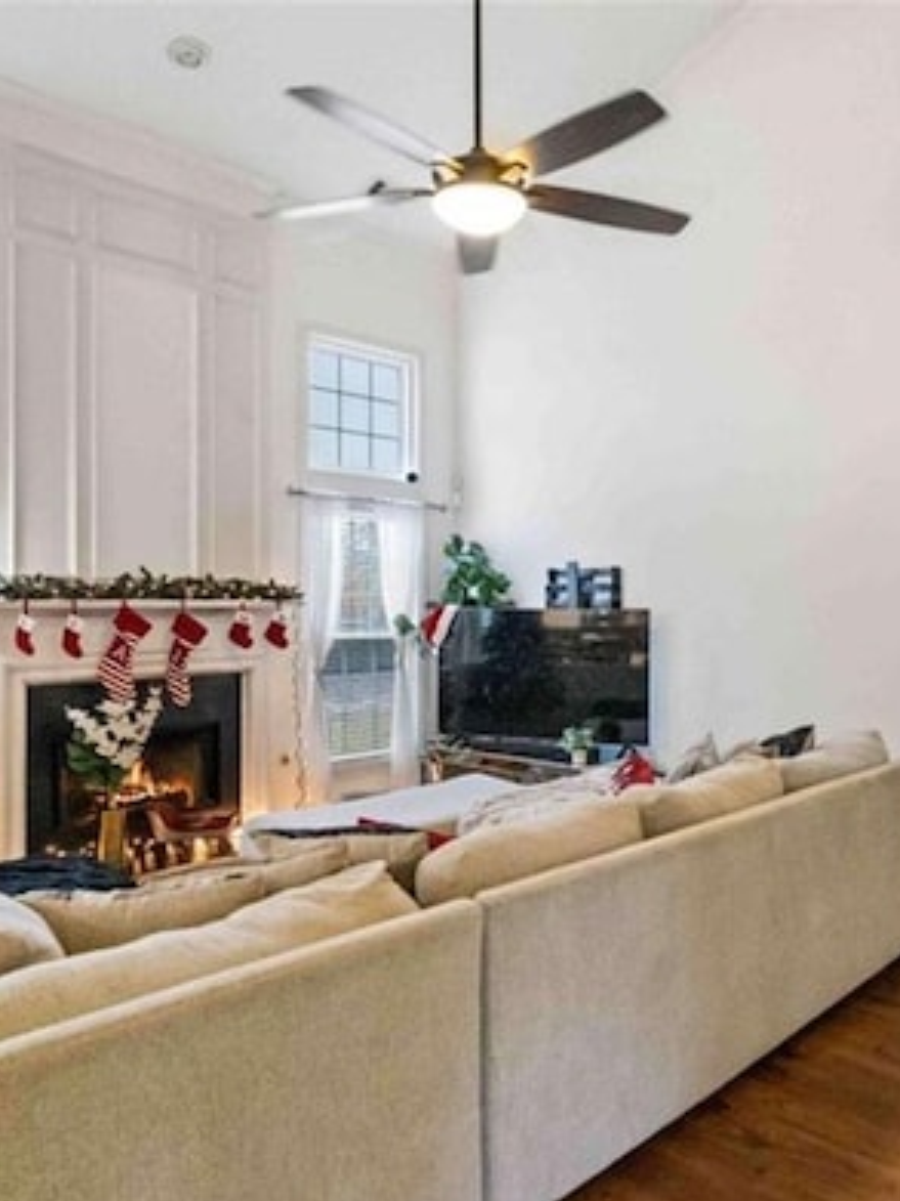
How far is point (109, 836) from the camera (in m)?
4.840
